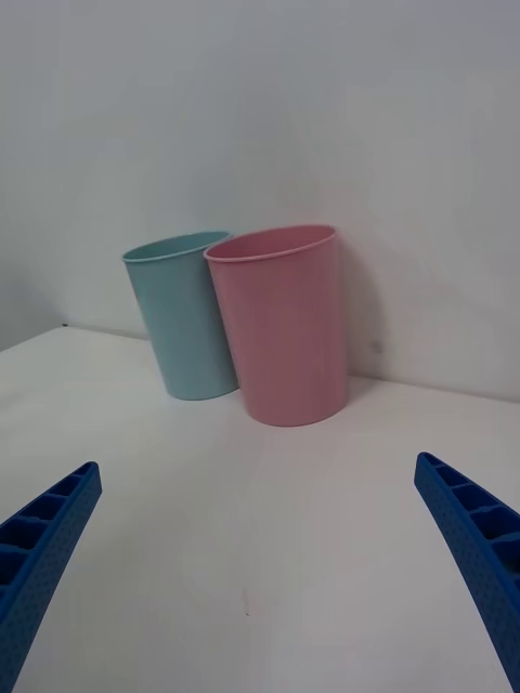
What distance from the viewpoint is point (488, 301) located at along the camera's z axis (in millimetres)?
481

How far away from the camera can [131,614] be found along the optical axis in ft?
1.129

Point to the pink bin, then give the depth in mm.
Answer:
[282, 325], 483 mm

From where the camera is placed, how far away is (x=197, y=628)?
0.323m

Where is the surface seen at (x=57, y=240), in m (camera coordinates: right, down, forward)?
(-0.463, -0.255, 0.993)

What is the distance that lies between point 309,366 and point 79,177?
0.640 metres

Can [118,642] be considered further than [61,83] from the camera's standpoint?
No

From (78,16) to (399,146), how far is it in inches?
22.09

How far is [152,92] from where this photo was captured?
63.6cm

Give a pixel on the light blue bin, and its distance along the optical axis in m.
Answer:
(180,318), 0.587 m

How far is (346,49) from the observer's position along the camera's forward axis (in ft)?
1.491

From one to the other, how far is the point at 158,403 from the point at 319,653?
1.424ft

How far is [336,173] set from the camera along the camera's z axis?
0.522m

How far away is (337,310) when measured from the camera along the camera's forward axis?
1.690 feet

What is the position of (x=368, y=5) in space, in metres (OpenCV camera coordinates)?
(0.114, -0.348, 0.425)

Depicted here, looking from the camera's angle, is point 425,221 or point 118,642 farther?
point 425,221

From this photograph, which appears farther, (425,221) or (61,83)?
(61,83)

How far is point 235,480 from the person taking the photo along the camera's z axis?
46.8cm

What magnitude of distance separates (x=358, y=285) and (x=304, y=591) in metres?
0.377
